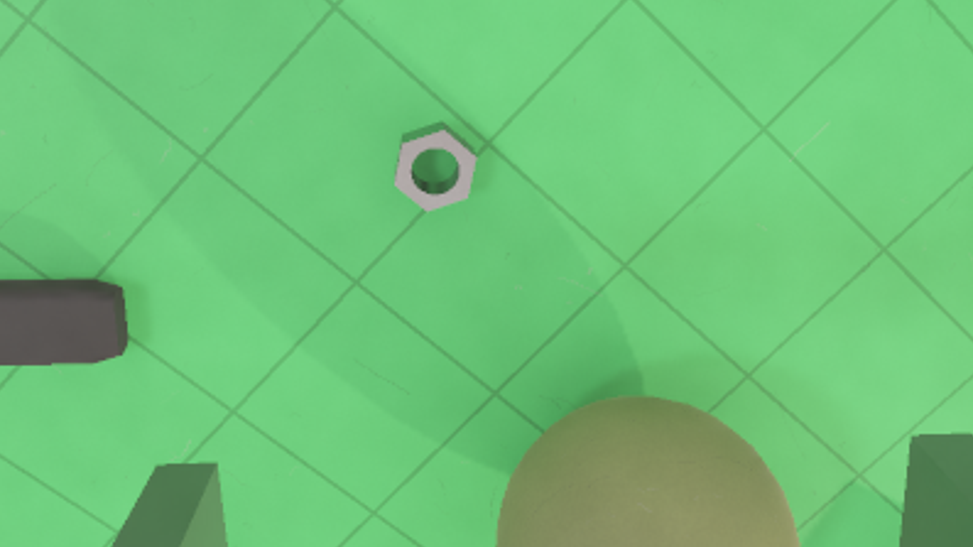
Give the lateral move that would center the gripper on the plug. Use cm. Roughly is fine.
11 to the left

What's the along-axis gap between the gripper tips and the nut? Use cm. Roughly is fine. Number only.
10

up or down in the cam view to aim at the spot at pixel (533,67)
up

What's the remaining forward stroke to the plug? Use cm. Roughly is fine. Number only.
9

